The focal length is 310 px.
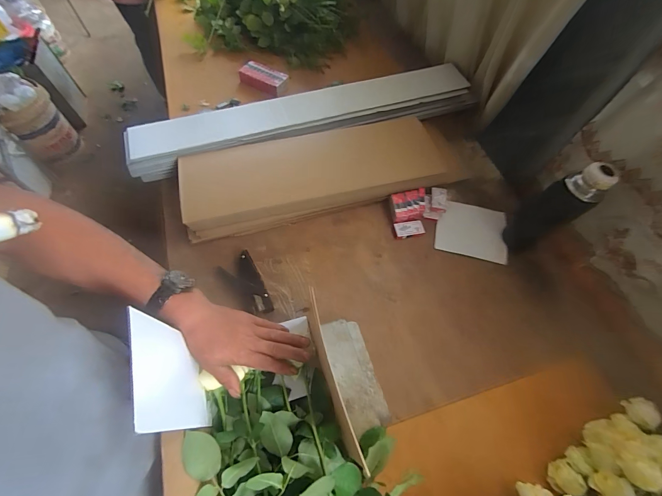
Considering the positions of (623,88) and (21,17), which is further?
(21,17)

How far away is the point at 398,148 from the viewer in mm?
776

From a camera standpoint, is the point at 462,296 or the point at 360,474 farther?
the point at 462,296

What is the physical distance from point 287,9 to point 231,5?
271mm

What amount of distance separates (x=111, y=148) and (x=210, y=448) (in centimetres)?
191.4

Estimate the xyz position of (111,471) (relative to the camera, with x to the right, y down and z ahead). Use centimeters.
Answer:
(-18.9, 19.3, 26.1)

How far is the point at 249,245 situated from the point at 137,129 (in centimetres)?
41.7

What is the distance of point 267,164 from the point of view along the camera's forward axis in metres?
0.757

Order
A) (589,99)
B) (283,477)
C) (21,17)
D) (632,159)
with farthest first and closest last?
(21,17) → (589,99) → (632,159) → (283,477)

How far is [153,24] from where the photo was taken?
118.9cm

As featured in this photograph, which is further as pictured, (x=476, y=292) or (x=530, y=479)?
(x=476, y=292)

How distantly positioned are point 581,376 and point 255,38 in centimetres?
127.8

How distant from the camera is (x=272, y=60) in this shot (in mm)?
1018

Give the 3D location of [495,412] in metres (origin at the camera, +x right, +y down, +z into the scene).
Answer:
(0.307, 0.307, 0.580)

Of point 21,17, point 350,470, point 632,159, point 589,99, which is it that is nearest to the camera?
point 350,470

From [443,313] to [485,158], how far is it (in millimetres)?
503

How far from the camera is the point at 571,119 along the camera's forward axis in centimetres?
71.9

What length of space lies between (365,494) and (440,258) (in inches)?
19.31

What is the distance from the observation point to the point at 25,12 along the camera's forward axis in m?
1.605

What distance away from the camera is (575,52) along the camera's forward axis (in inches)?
26.06

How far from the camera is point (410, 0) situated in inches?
44.32

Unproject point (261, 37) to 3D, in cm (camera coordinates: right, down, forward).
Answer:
(-23.3, -70.4, 101.7)

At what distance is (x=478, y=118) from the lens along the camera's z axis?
93.6 centimetres
